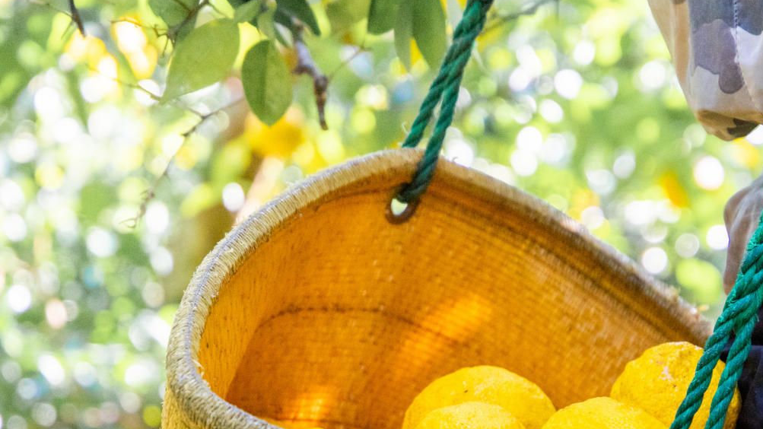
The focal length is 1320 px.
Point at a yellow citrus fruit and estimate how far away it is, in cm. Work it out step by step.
Location: (482, 393)
Edge pixels: (412, 401), (544, 395)
Span in pixels = √((544 - 412)² + (401 - 395)²) = 132 px
Physical span ≈ 8.0 cm
Distance = focal length · physical span / span in pixels = 1320 · 8.0 / 132 = 80.0 cm
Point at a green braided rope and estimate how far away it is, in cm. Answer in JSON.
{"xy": [748, 288], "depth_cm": 62.1}
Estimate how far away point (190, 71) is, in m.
0.79
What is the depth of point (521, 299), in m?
0.90
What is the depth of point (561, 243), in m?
0.88
